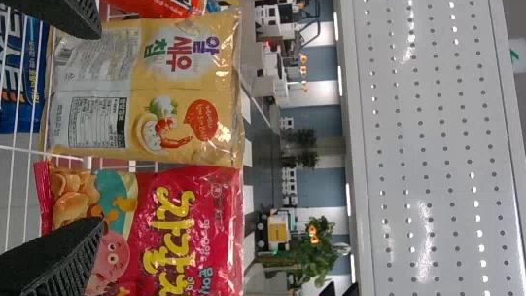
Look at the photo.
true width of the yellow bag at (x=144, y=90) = 20.9 cm
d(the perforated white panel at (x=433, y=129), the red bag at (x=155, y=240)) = 33.8 cm
